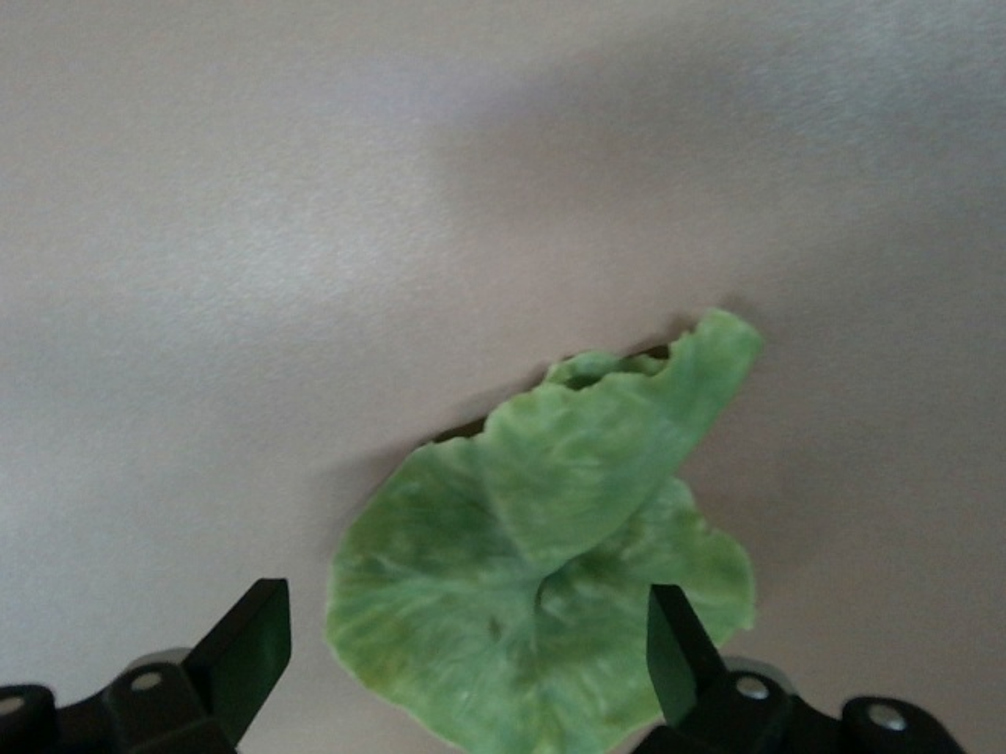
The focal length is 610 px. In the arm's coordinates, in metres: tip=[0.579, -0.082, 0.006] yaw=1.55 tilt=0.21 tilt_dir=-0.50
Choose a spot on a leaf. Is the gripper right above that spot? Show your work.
Leaf: pixel (550, 583)
Going straight down, the gripper lands at: (473, 598)
Error right in the picture ≈ 0.021 m
Error up in the picture ≈ 0.004 m
Picture right, in the arm's axes = (cos(yaw), sin(yaw)) = (cos(1.55), sin(1.55)) = (0.021, 1.000)
Picture up, in the arm's axes = (-sin(yaw), cos(yaw)) = (-1.000, 0.021)
Move = error right · picture right + error up · picture up = 0.021 · (0.021, 1.000) + 0.004 · (-1.000, 0.021) = (-0.004, 0.021) m
Goal = tip + move = (0.579, -0.082) + (-0.004, 0.021) = (0.575, -0.061) m
Length of the move = √((-0.004)² + 0.021²) = 0.021 m
Lined up (within 0.02 m)? 0.021 ≥ 0.02, so no
